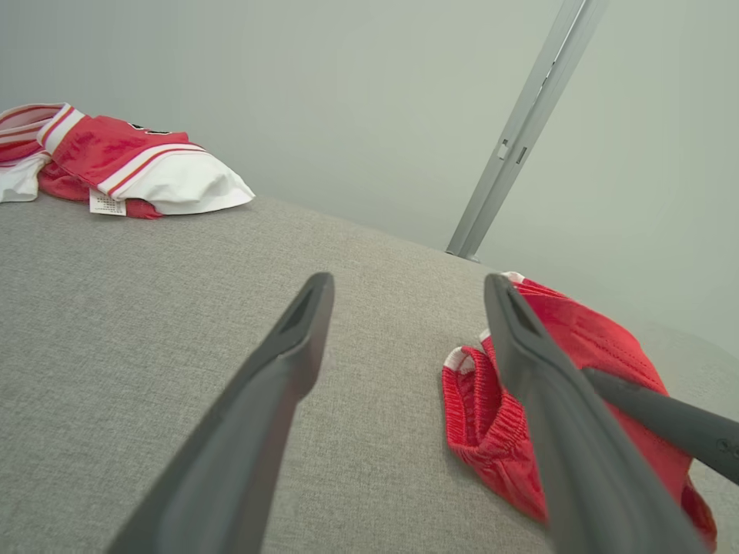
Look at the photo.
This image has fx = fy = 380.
The z-distance from the camera to the surface at (534,143) is 661 mm.
The picture puts the surface at (476,342) at a depth of 335 mm.
Going straight from the surface at (17,278) to the surface at (295,362) covers 263 mm.
The surface at (295,362) is at a depth of 83 mm.
The depth at the surface at (17,278) is 244 mm.
For the surface at (118,454) versus the surface at (321,220), closer to the camera is the surface at (118,454).
The depth at the surface at (365,273) is 372 mm.
The surface at (321,220) and the surface at (365,273) sit about 111 mm from each other.
